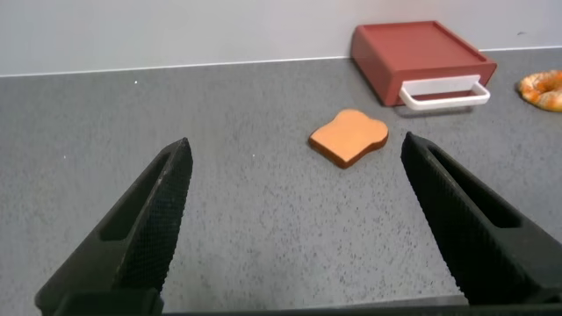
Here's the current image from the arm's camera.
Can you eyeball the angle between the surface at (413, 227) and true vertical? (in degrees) about 90 deg
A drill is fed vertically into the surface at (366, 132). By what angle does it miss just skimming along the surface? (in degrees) about 88 deg
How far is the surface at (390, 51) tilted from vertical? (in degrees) about 87 deg
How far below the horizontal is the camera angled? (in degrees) about 45 deg
